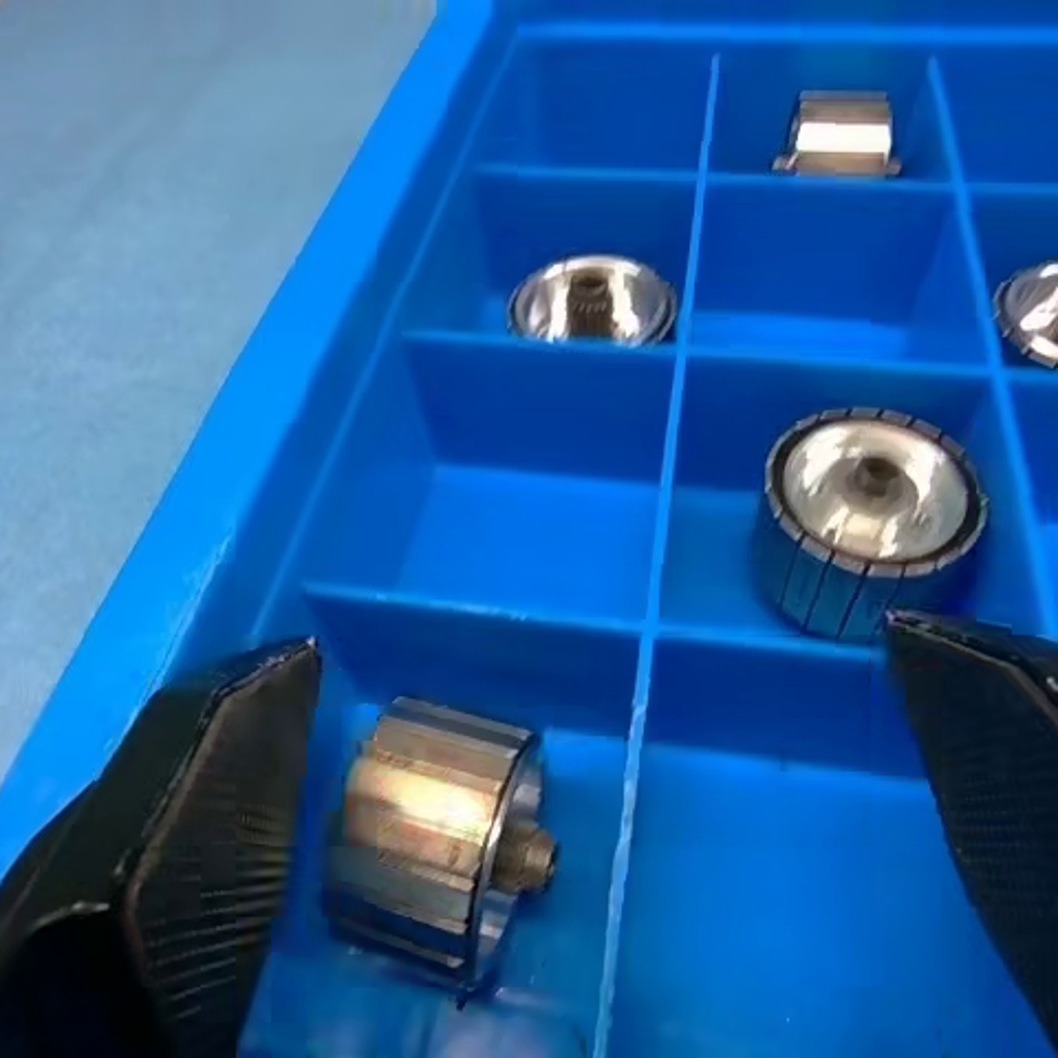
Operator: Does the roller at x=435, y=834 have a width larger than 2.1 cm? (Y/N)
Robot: Y
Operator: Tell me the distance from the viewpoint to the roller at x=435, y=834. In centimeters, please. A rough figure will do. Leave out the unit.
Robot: 11
